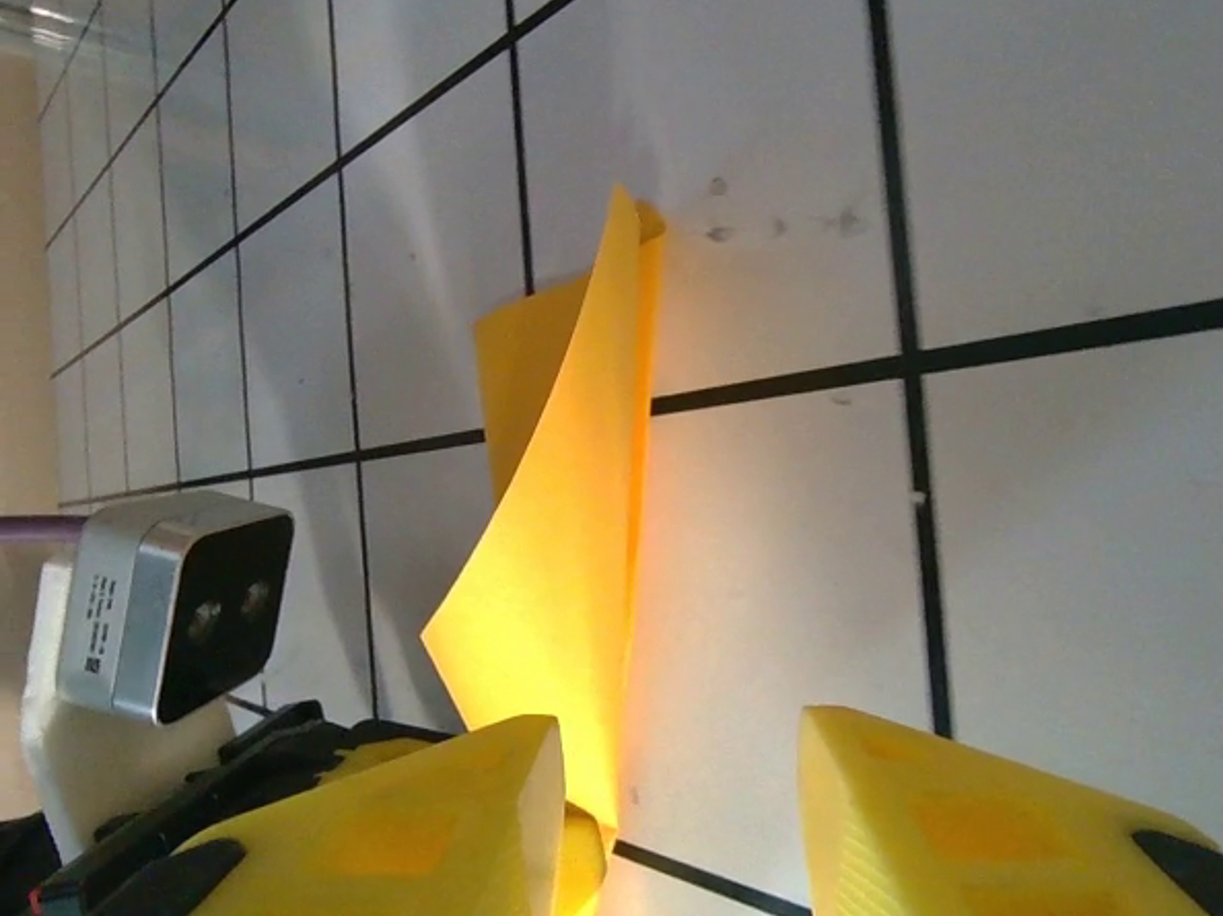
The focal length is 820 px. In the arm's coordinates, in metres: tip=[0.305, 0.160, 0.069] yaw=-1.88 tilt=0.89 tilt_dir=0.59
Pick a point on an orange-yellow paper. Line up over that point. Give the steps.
Orange-yellow paper: at (528, 635)
Spot straight below the gripper: (919, 666)
Offset right in the image: about -0.069 m
Offset up in the image: about 0.001 m
Image right, in the arm's axes = (cos(yaw), sin(yaw)) = (cos(-1.88), sin(-1.88)) = (-0.304, -0.953)
Image up, in the arm's axes = (-sin(yaw), cos(yaw)) = (0.953, -0.304)
Move = offset right * image right + offset up * image up = -0.069 * (-0.304, -0.953) + 0.001 * (0.953, -0.304) = (0.022, 0.065) m
Goal = tip + move = (0.305, 0.160) + (0.022, 0.065) = (0.327, 0.225) m
Length of the move = sqrt(0.022^2 + 0.065^2) = 0.069 m
Lined up before the move (within 0.02 m)? 0.069 >= 0.02, so no
